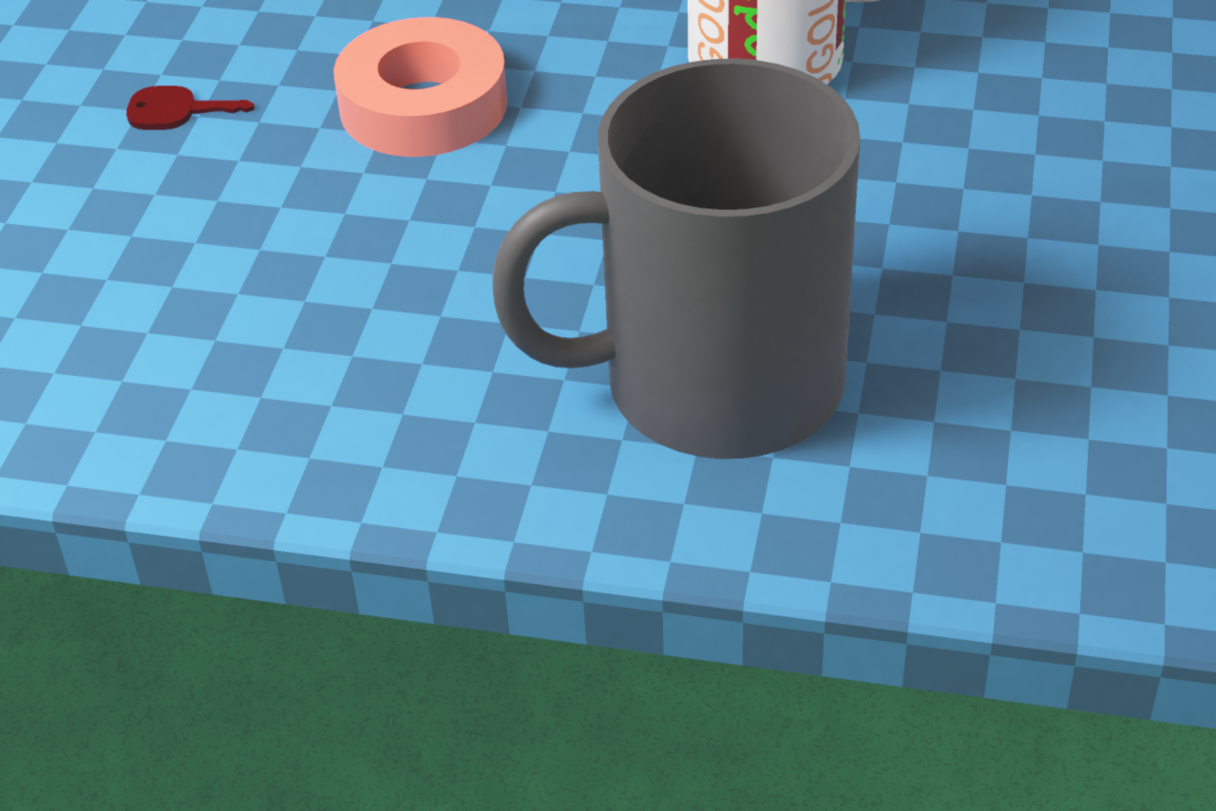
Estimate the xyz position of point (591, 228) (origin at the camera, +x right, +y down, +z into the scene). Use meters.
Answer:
(-0.006, -0.064, 0.756)

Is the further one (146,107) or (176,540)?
(146,107)

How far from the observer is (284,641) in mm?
1422

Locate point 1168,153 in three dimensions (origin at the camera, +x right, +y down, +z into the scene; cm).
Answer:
(20.9, -9.4, 77.5)

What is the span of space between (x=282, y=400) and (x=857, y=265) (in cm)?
20.6

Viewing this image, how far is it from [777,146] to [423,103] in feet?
0.555

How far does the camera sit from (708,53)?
2.608 feet

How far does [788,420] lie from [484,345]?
114 millimetres

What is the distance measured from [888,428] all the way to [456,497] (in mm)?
142

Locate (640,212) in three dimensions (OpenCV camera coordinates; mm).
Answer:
(10, -57, 612)

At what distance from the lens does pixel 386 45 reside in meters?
0.811

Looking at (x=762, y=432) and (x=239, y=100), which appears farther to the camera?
(x=239, y=100)

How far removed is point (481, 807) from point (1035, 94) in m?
0.682

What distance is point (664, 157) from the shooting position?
673 millimetres

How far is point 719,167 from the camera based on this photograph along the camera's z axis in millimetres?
683

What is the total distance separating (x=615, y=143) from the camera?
2.116 ft

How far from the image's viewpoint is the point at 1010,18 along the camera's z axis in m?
0.842

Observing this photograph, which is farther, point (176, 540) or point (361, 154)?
point (361, 154)

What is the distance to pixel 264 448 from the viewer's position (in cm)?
68.0

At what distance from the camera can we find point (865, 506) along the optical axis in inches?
25.69

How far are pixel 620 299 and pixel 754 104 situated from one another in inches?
3.06
